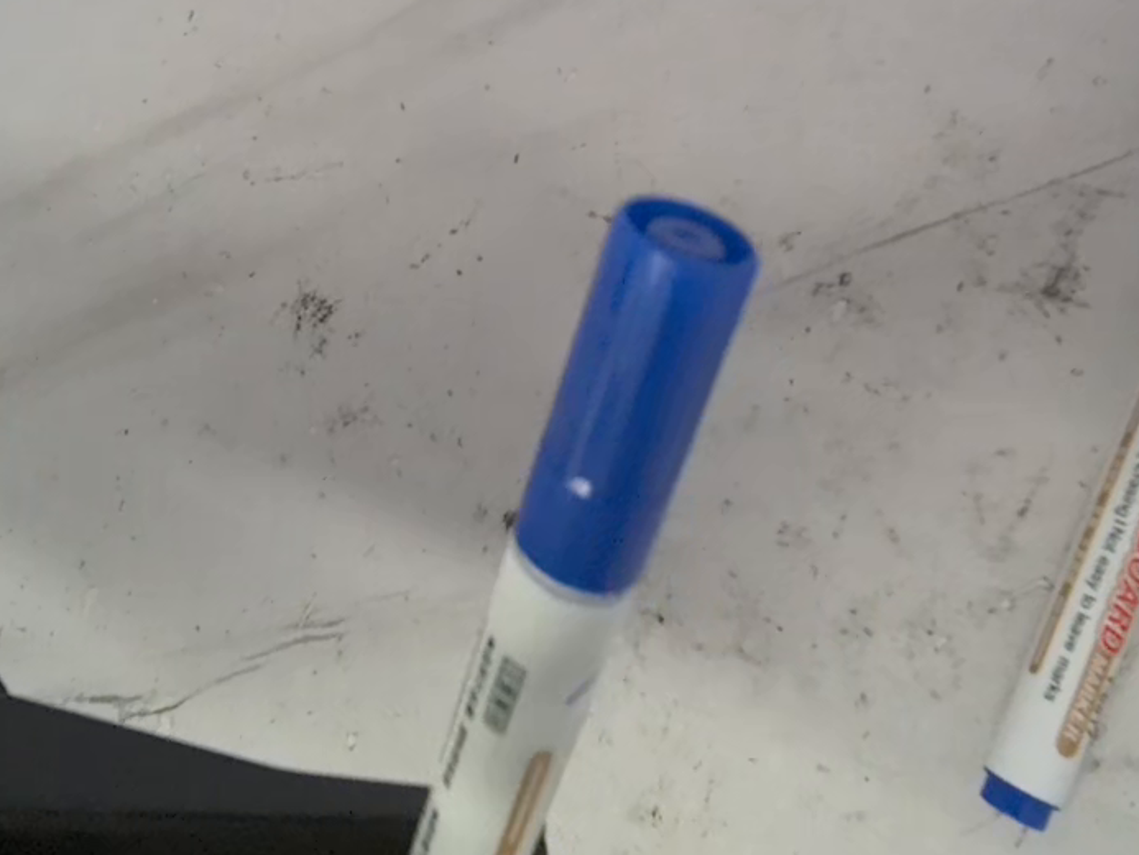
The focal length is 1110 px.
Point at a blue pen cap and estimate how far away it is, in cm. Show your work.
Pixel: (681, 263)
Endpoints: (570, 587), (697, 208)
Apparent size = √((697 - 570)² + (587 - 208)²) = 400 px
Real size ≈ 3.6 cm
Distance from the camera = focal length · real size / apparent size = 1110 · 3.6 / 400 = 10.0 cm
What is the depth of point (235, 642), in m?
0.330
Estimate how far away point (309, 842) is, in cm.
13.6
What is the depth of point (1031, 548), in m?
0.218
